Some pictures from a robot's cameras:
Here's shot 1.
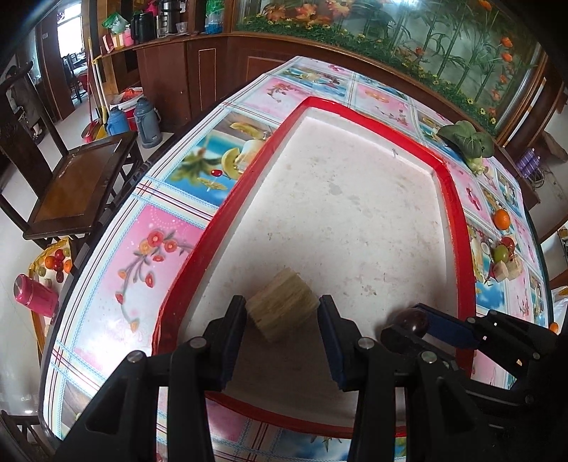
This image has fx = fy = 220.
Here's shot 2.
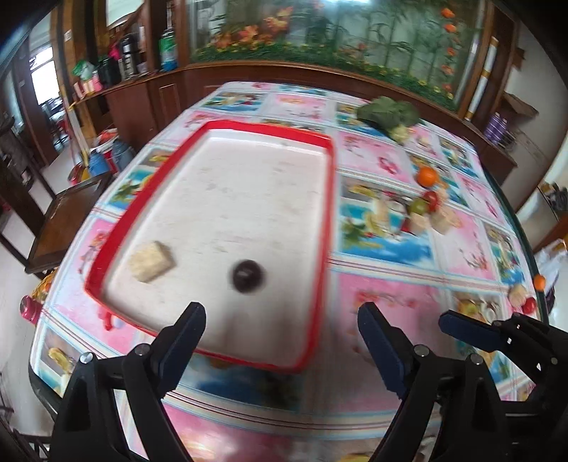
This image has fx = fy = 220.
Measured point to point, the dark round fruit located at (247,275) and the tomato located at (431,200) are twenty-five centimetres apart.
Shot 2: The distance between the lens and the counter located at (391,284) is nineteen centimetres.
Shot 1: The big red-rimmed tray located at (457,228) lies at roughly seventeen centimetres from the camera.
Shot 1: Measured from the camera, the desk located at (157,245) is thirteen centimetres away.
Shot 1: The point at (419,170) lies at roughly twenty-three centimetres from the camera.
